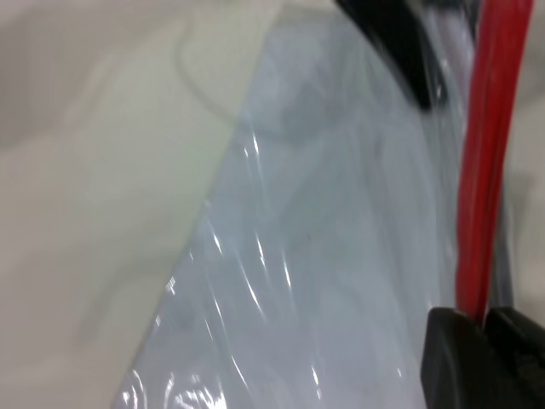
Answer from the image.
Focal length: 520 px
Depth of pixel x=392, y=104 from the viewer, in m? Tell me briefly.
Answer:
Approximately 0.264 metres.
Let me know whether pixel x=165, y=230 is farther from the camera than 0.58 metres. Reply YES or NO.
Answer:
NO
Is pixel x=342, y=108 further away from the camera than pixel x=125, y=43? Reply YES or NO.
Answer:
NO
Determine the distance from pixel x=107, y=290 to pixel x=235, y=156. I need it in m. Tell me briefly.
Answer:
approx 0.111 metres
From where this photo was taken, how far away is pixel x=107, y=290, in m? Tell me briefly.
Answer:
0.309 metres or so.
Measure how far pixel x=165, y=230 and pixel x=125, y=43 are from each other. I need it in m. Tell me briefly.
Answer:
approx 0.134 metres
